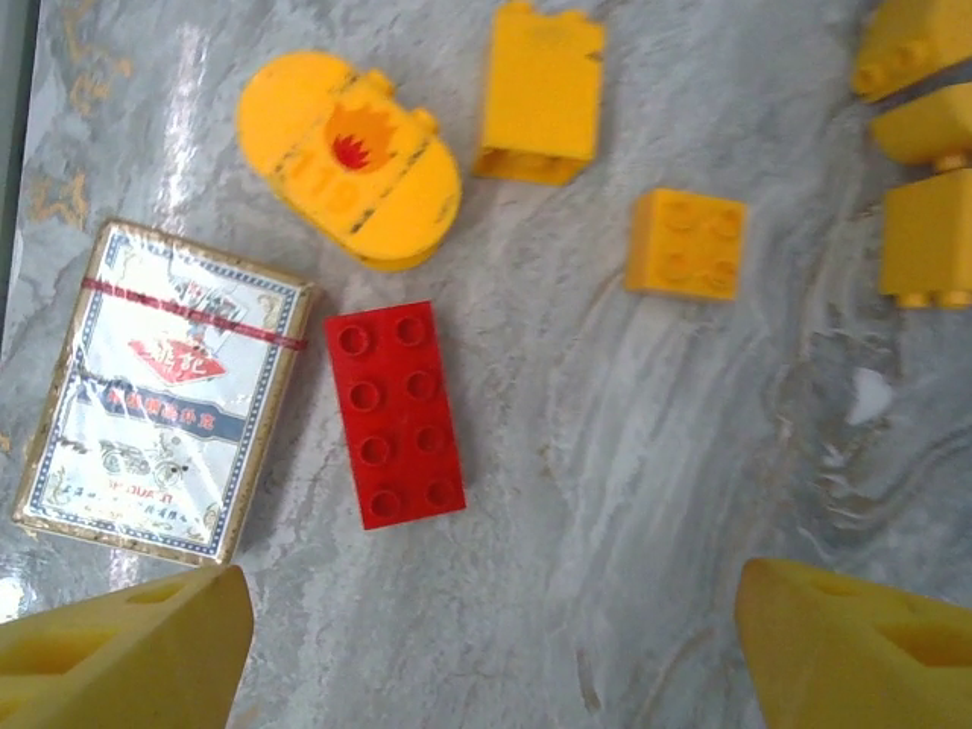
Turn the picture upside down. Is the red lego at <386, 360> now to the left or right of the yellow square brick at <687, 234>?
right
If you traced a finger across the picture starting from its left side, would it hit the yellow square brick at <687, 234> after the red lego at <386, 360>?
yes
